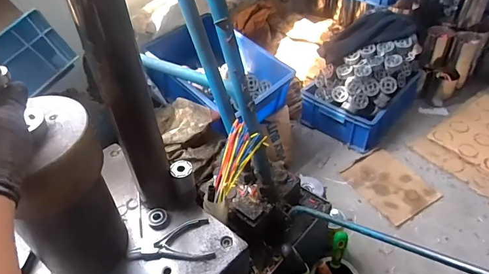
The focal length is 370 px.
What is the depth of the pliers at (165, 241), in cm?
58.5
